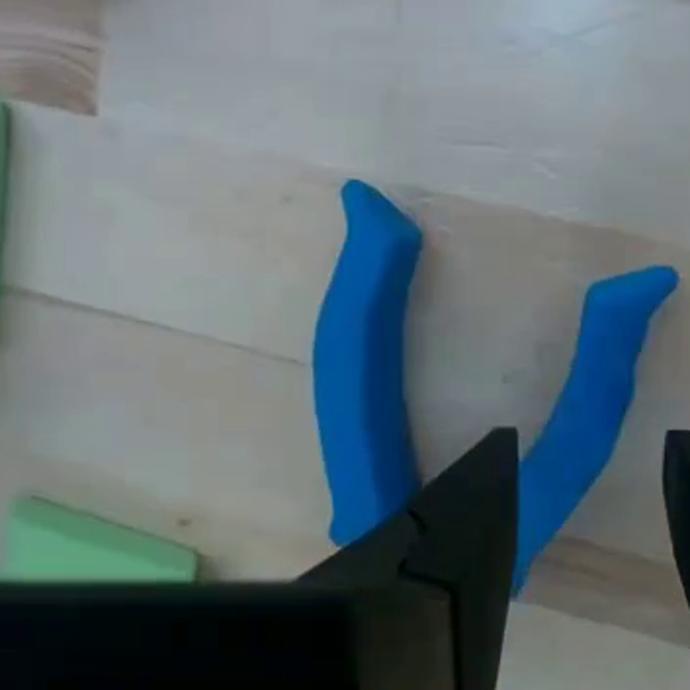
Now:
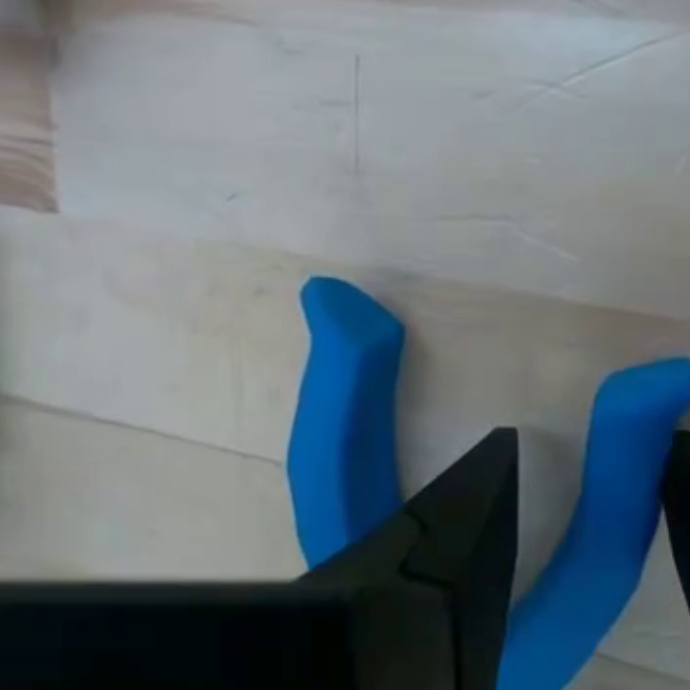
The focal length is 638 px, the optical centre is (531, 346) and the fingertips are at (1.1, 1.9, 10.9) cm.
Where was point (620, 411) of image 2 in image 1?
[605, 312]
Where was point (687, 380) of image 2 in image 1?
[662, 285]
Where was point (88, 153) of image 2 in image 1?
[137, 63]
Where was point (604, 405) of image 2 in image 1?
[592, 309]
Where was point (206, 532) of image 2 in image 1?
[212, 427]
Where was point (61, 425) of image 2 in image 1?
[72, 318]
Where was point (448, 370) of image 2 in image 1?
[455, 275]
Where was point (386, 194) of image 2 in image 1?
[412, 118]
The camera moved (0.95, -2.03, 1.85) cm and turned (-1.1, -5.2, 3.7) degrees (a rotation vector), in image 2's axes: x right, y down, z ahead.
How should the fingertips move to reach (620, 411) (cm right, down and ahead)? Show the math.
Same point in image 1: (605, 312)
Lens distortion: small
Without the rotation = (605, 312) rotated by (1.1, 5.2, -3.7) degrees = (662, 292)
Parallax in y = 292 - 411 = -119 px
Pixels from centre = 292 - 346 = -54 px
Depth = (focal length · move down - pixels from centre · move ahead) / parallax = (638 · (-2.03) - (-54) · 1.85) / (-119) = (-1295.14 - (-99.9)) / (-119) = -1195.24 / (-119) = 10.0 cm
Right of the camera = (x - centre x) · depth / focal length = (620 - 531) · 10.0 / 638 = 1.4 cm
Down from the camera = (y - centre y) · depth / focal length = (411 - 346) · 10.0 / 638 = 1.0 cm
From the fingertips = (right, down, depth) - fingertips = (1.4, 1.0, 10.0) - (1.1, 1.9, 10.9) = (0.3, -0.9, -0.9) cm
Would closing now pinch that exact spot? maybe
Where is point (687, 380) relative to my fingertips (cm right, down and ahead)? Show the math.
Same point in image 1: (662, 285)
Lens distortion: small
Without the rotation = (662, 285) rotated by (1.1, 5.2, -3.7) degrees = (719, 261)
Parallax in y = 261 - 380 = -119 px
Pixels from centre = 261 - 346 = -85 px
Depth = (focal length · move down - pixels from centre · move ahead) / parallax = (638 · (-2.03) - (-85) · 1.85) / (-119) = (-1295.14 - (-157.25)) / (-119) = -1137.89 / (-119) = 9.6 cm
Right of the camera = (x - centre x) · depth / focal length = (687 - 531) · 9.6 / 638 = 2.3 cm
Down from the camera = (y - centre y) · depth / focal length = (380 - 346) · 9.6 / 638 = 0.5 cm
From the fingertips = (right, down, depth) - fingertips = (2.3, 0.5, 9.6) - (1.1, 1.9, 10.9) = (1.2, -1.4, -1.3) cm
Would closing now pinch that exact spot? maybe
